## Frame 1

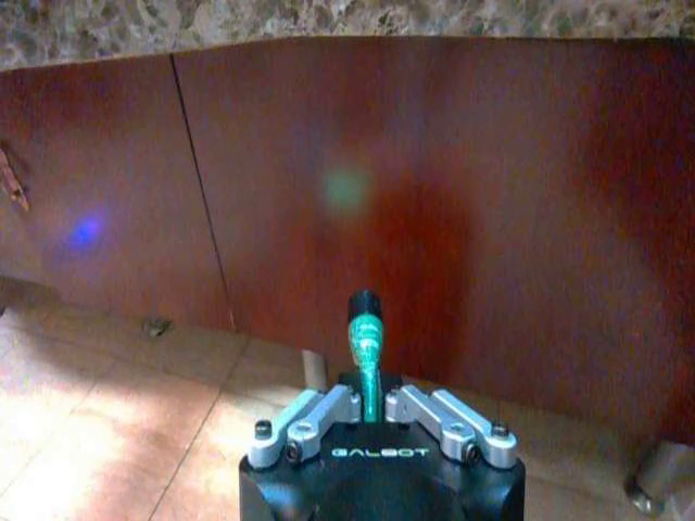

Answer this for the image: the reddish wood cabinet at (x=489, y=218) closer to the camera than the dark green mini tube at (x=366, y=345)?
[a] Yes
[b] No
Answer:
b
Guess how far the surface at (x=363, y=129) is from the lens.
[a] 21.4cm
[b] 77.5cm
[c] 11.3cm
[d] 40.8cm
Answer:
d
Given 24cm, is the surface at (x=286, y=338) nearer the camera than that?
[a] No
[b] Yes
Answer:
a
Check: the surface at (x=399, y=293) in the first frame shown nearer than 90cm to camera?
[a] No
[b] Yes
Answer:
b
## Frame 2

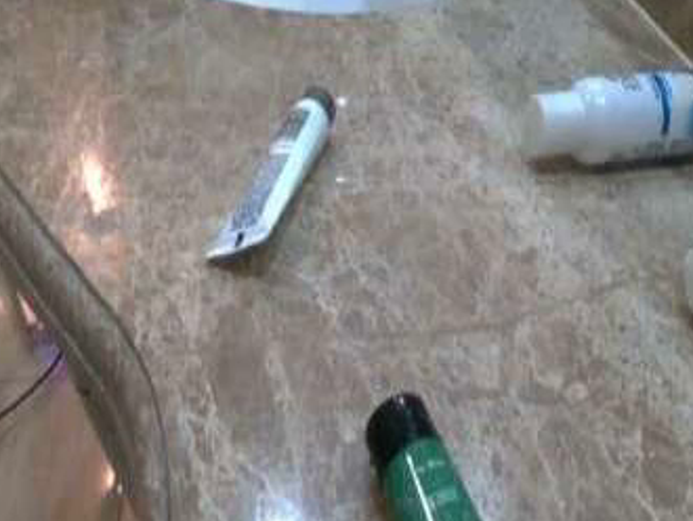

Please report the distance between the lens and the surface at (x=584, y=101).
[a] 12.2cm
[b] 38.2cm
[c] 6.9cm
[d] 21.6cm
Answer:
b
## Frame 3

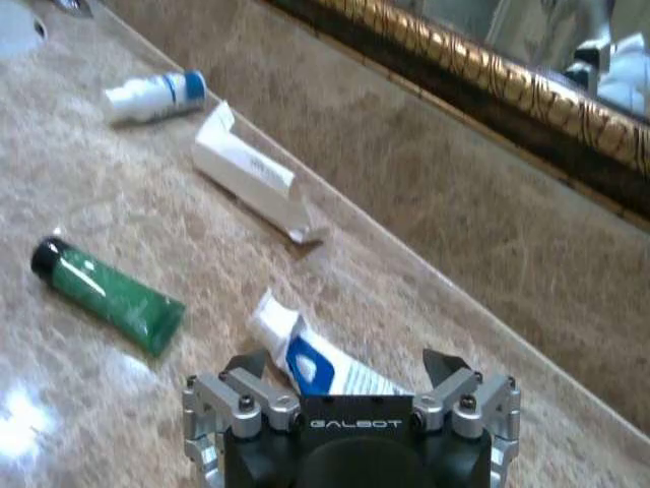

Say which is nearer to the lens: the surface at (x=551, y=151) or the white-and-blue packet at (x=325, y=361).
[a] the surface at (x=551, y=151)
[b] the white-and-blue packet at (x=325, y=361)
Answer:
b
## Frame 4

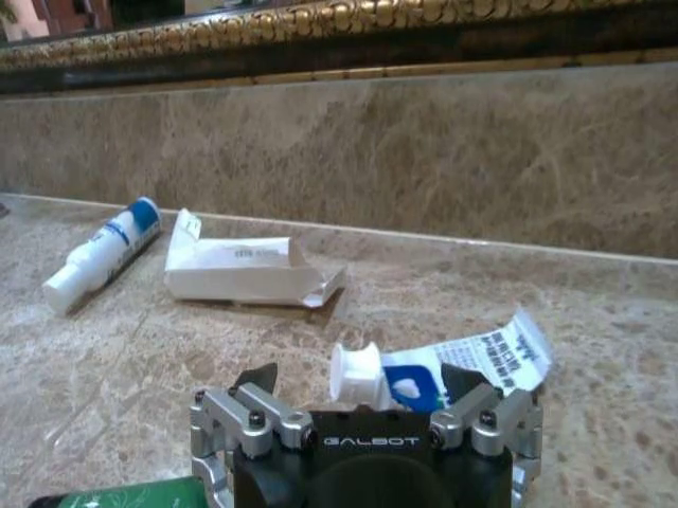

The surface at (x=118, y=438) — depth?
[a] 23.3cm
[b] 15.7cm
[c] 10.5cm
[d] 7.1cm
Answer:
a
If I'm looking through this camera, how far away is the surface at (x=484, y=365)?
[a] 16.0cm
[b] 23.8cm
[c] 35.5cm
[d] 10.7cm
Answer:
b
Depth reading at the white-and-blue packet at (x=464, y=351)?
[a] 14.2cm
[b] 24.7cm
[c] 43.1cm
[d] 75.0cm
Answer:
b
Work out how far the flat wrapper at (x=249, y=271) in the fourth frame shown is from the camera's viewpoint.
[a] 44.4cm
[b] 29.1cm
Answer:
b
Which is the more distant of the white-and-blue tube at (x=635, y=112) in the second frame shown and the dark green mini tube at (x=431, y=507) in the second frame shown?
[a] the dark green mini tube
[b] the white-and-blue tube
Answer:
b
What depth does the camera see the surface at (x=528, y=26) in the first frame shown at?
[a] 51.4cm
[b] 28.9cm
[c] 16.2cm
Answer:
b
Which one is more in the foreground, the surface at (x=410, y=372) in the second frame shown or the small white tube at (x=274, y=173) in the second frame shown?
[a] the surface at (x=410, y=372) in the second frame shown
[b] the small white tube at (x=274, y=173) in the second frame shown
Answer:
a
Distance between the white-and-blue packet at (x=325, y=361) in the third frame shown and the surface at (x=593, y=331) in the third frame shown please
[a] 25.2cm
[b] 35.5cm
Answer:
a
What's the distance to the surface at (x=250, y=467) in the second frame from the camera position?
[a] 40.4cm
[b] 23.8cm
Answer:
b
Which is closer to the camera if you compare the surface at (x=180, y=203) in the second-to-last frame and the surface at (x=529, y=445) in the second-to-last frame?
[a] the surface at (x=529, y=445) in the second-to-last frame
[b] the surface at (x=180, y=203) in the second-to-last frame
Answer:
a
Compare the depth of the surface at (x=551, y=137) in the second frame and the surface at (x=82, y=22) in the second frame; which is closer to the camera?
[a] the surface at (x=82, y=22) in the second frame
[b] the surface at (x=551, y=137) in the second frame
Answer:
b
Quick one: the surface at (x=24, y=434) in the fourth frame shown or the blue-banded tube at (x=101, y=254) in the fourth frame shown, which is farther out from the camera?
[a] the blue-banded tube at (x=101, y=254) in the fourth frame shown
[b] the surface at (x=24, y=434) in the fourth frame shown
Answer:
a
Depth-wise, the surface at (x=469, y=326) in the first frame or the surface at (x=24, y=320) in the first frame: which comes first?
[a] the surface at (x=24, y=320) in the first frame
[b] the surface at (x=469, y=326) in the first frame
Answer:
b
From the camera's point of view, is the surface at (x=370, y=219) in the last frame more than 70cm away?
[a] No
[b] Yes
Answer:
a
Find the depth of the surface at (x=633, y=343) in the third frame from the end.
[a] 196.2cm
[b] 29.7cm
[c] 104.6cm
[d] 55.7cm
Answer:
b
